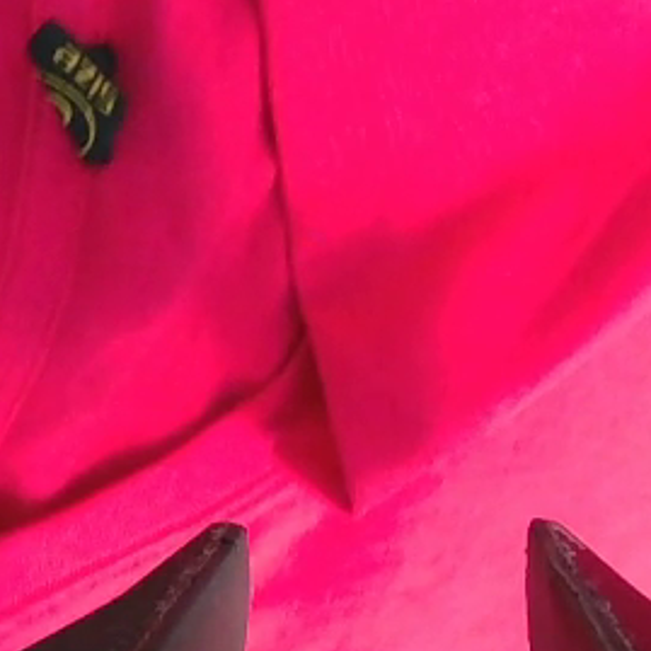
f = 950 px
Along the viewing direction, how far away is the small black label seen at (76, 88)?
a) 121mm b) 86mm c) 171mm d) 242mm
a) 121mm

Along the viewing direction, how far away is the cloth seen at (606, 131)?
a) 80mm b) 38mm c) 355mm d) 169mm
d) 169mm

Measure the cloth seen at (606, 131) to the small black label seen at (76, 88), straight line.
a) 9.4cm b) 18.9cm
a) 9.4cm

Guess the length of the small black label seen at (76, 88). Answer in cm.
1.7cm

